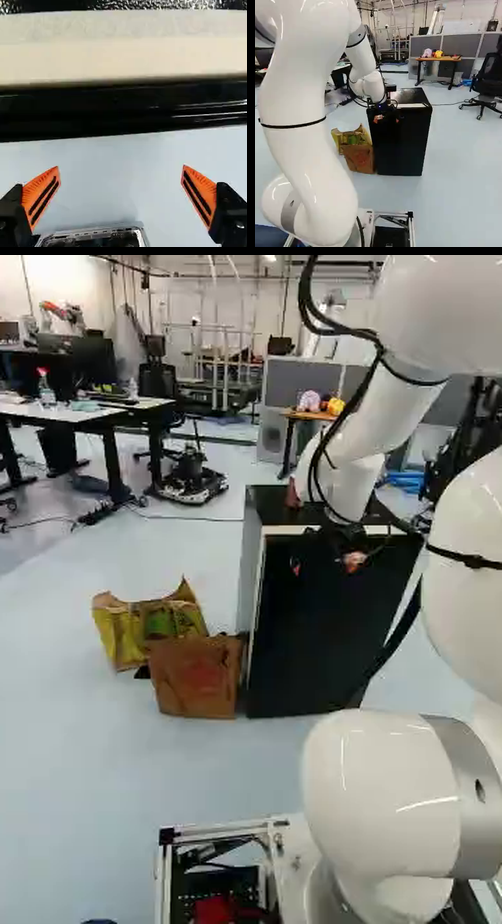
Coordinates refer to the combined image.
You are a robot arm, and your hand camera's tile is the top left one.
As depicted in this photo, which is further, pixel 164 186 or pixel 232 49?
pixel 164 186

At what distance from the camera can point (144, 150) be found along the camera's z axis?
918mm

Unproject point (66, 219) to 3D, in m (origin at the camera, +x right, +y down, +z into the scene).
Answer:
(-0.327, 0.555, 0.834)

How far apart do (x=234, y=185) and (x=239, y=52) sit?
1122 millimetres

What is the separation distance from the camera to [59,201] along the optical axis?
84.0cm

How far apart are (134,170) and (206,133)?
1.638 ft

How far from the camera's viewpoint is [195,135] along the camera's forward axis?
96.0 centimetres

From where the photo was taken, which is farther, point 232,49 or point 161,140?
point 161,140

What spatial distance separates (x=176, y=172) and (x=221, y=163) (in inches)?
11.92

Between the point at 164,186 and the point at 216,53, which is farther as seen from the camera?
the point at 164,186

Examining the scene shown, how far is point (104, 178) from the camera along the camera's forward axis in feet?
2.879

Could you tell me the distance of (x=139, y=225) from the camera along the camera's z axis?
842 millimetres

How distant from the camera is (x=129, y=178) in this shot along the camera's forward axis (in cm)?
89.3

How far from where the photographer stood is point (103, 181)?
0.876m

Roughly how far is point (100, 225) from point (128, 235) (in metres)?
0.171

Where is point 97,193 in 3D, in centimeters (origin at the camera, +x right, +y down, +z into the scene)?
(-15.0, 40.8, 86.6)

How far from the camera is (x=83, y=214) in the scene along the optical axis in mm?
847
